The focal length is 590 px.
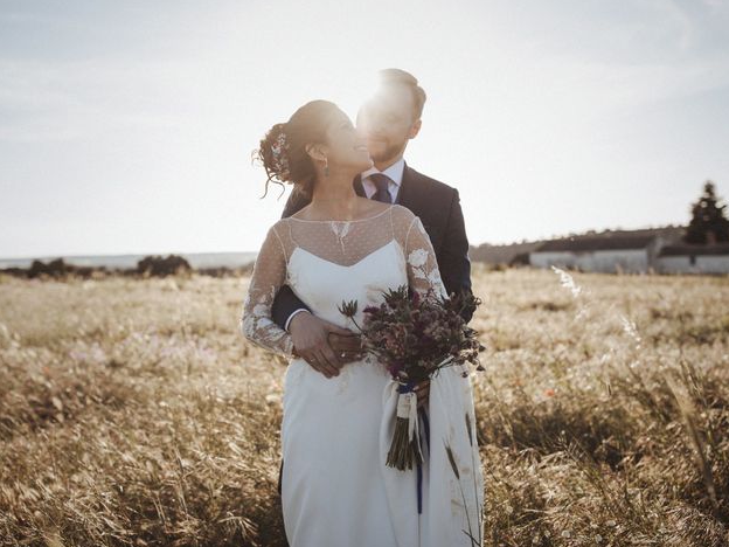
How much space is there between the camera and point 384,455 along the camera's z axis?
3.00 metres

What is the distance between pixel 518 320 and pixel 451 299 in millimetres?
8632

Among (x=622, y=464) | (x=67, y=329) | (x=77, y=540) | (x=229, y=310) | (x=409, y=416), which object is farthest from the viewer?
(x=229, y=310)

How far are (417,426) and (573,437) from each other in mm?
2072

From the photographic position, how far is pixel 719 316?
10.3 meters

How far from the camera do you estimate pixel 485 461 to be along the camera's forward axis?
14.1 feet

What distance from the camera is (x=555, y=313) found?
12024mm

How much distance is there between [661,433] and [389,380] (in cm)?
261

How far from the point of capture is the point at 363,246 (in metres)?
3.22

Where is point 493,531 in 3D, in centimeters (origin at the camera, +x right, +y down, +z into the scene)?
(74, 148, 339)

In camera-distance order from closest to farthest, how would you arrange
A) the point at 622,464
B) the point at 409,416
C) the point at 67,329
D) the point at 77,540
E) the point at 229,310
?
the point at 409,416 → the point at 77,540 → the point at 622,464 → the point at 67,329 → the point at 229,310

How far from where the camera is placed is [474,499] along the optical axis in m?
3.07

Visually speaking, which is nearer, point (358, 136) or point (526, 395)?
point (358, 136)

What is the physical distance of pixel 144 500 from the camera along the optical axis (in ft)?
12.6

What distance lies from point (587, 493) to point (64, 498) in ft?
10.7

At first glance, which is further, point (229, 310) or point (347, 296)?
point (229, 310)

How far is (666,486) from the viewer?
3.79m

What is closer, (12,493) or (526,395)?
(12,493)

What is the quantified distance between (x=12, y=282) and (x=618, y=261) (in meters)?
54.6

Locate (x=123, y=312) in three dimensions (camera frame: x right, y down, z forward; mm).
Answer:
(-5017, 813, 12286)

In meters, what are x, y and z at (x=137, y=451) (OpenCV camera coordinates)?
(-1.70, 1.33, 4.41)

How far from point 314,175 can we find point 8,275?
86.7 feet

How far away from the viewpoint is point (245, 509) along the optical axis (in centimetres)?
381
